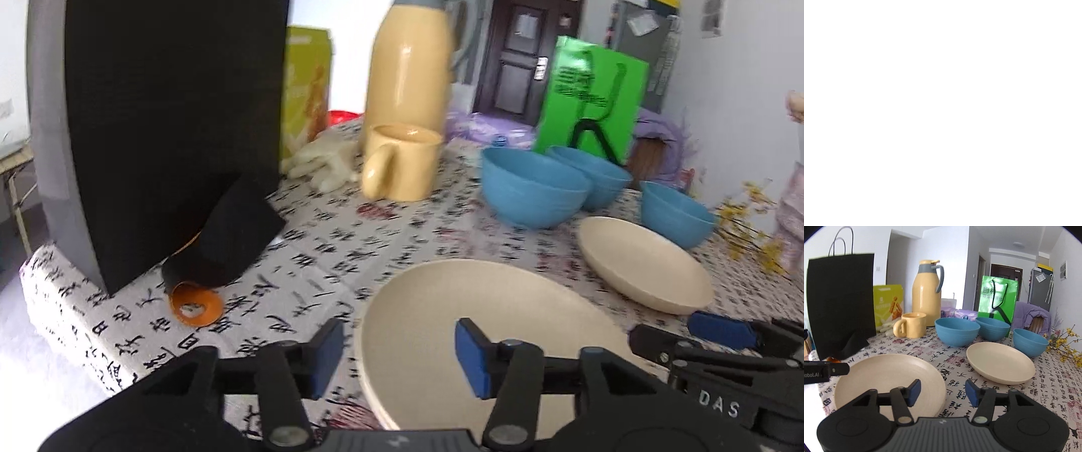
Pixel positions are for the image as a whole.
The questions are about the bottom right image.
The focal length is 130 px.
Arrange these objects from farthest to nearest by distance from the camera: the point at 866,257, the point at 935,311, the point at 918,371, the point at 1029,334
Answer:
1. the point at 935,311
2. the point at 1029,334
3. the point at 866,257
4. the point at 918,371

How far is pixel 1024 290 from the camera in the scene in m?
3.55

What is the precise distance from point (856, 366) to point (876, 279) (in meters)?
2.74

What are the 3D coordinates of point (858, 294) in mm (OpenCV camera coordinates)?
(-288, -192, 334)

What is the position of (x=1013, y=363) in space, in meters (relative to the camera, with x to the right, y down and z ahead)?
(0.210, 0.036, 0.349)

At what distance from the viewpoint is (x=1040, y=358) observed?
15.49 inches

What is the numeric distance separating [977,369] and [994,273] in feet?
16.49

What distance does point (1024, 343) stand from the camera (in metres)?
0.36

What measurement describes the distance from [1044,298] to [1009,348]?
9.708 feet

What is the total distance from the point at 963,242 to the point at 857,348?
310.1 centimetres

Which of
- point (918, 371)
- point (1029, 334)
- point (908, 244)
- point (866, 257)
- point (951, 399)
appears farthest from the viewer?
point (908, 244)

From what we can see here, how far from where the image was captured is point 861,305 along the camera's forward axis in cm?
36.3

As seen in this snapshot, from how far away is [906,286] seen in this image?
3366 millimetres

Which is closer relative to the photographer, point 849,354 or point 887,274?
point 849,354

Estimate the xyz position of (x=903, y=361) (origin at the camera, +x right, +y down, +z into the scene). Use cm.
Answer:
(-8.8, 2.3, 27.4)

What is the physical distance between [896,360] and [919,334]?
0.20m

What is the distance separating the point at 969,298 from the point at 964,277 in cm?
63.4

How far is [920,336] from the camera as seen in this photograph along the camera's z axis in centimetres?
46.6

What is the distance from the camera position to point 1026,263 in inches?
119.74

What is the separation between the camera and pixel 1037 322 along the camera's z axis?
36.94 inches

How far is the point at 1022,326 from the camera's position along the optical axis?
1.02 meters

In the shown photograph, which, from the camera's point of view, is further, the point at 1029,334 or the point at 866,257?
the point at 1029,334

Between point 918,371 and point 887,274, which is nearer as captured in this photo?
point 918,371
